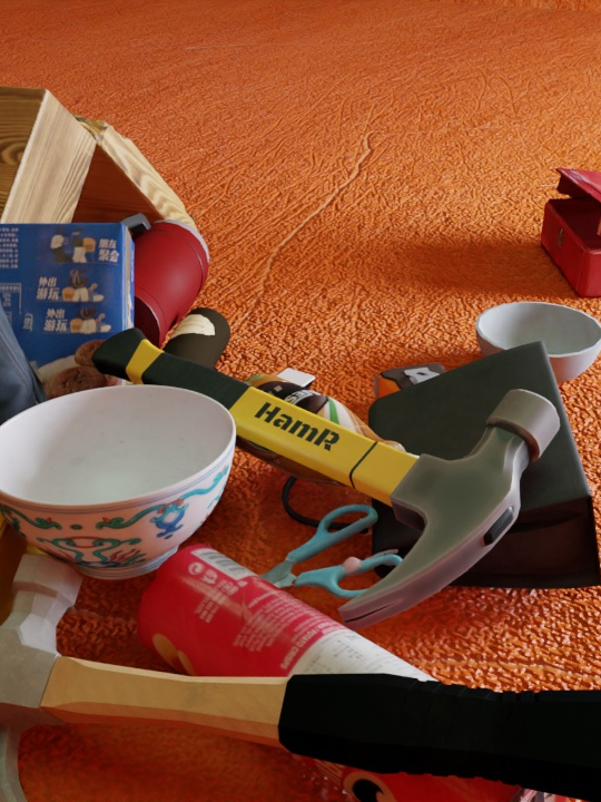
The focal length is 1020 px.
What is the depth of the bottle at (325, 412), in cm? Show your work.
Edge pixels: (246, 382), (405, 449)
True size: about 11.5 cm
Apparent size = sqrt((405 - 246)^2 + (449 - 382)^2) = 173 px
Distance = focal length * true size / apparent size = 1020 * 11.5 / 173 = 67.8 cm
